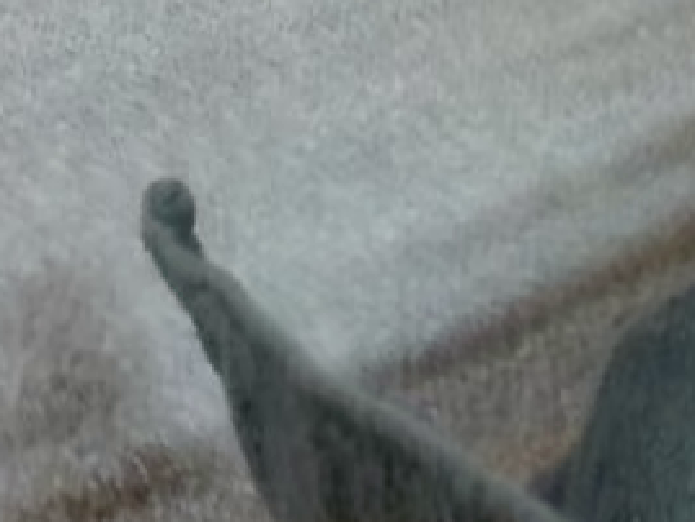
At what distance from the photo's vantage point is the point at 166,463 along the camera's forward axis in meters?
0.441

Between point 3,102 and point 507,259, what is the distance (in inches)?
5.90

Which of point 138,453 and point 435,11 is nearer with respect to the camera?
point 138,453

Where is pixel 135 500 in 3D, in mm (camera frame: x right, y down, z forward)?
(-56, 64, 437)

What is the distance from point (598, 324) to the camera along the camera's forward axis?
1.542ft

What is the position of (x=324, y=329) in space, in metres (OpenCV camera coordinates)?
(-0.007, 0.020, 0.456)

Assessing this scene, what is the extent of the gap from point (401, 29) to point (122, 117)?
0.287 feet

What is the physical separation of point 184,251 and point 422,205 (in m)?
0.072

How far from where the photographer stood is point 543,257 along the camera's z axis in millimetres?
472

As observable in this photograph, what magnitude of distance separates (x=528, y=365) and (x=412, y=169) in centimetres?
6.8

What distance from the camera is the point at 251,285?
0.456 meters

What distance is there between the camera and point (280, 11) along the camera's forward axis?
1.564 feet

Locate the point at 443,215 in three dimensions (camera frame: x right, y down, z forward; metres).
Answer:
(0.028, -0.013, 0.470)

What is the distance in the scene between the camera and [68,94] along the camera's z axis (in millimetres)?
460

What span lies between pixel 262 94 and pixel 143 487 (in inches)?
4.64

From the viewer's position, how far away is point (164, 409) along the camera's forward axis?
0.444m

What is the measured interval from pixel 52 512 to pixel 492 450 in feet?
0.396

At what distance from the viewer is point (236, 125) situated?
46.6cm

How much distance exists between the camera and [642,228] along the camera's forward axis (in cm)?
47.9

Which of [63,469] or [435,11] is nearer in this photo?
[63,469]
